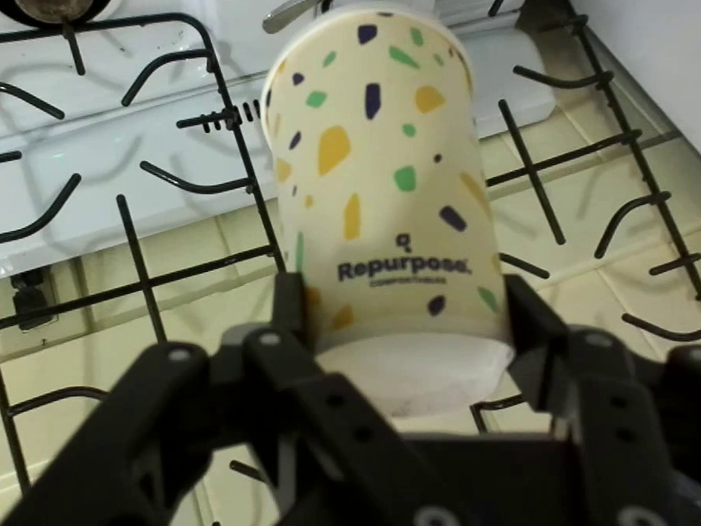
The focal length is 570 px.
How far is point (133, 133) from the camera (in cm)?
54.6
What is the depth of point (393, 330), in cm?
13.6
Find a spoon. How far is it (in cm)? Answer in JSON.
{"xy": [294, 8], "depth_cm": 52.0}
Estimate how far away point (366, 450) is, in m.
0.083
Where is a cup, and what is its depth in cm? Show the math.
Location: (366, 97)
Endpoints: (352, 6), (415, 415)
Size in pixels = sqrt((415 - 352)^2 + (415 - 6)^2) = 414 px
Physical size ≈ 13.0 cm
Depth = focal length * physical size / size in pixels = 570 * 13.0 / 414 = 17.9 cm
